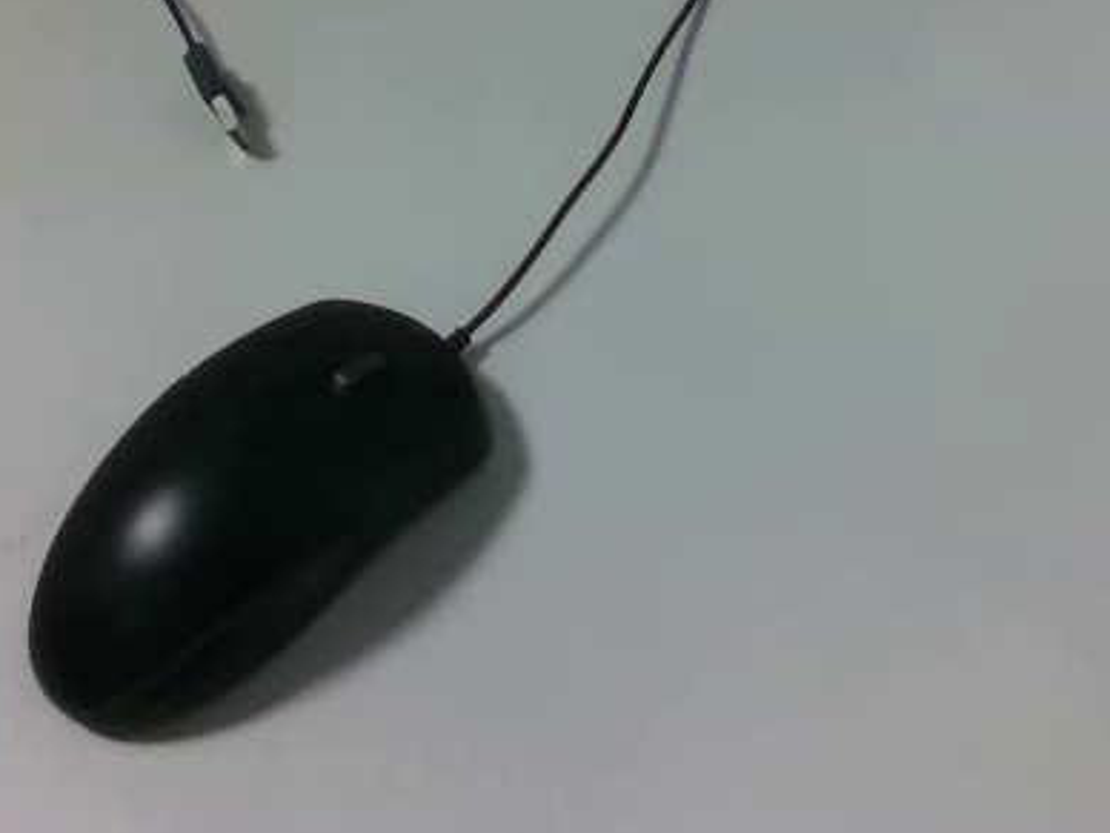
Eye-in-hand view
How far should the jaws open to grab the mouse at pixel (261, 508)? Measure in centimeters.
5.9 centimeters
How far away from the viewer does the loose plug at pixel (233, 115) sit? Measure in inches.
18.6 inches
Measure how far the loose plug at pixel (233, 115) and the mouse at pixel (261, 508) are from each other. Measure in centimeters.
13.8 centimeters
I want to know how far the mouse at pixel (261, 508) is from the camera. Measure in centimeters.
36.7 centimeters
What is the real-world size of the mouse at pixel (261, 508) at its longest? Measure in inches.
4.3 inches
